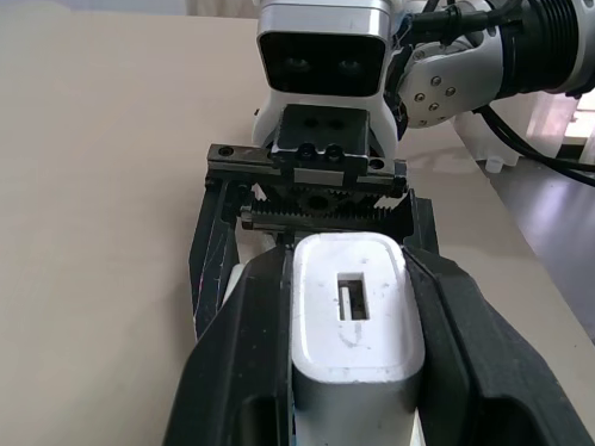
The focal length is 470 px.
(1) Work out how far point (395, 92) is from the camera's viewpoint. Tell me briefly.
Solution: 254 millimeters.
(2) Work out which of point (339, 215) and the white charger at (352, 332) is closer to the camera. Answer in a sentence.
Solution: The white charger at (352, 332) is the nearer one.
(3) What is the depth value of point (141, 303)? Tell me briefly.
Solution: 180 millimeters from the camera.
(4) How much further from the camera does point (54, 407) appear to be than point (351, 422)? Tell me briefly.
Solution: About 70 millimeters further away.
(5) Point (289, 221) or point (327, 428), which one's closer? Tell me briefly.
Solution: Looks like point (327, 428).
(6) How far apart, point to point, are point (395, 92) and the white charger at (352, 332)? Tell me briefly.
Solution: Just about 202 millimeters.
